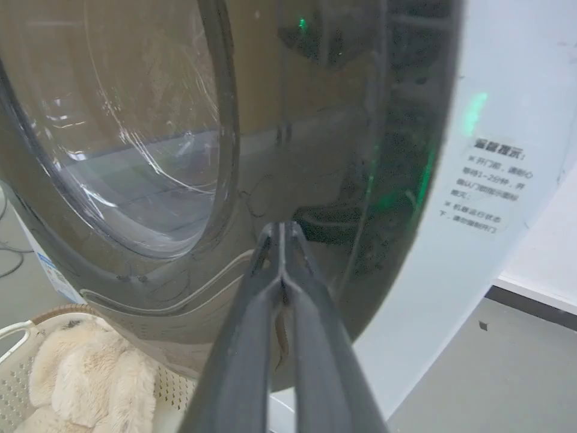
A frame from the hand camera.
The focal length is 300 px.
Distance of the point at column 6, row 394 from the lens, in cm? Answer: Somewhere near 35 cm.
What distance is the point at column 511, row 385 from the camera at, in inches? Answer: About 23 in.
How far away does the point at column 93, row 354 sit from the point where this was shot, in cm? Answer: I'd say 36 cm.
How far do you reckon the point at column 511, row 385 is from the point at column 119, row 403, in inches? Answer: Around 28 in.
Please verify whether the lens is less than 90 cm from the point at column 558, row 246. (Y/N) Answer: Y
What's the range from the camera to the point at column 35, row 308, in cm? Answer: Approximately 56 cm.
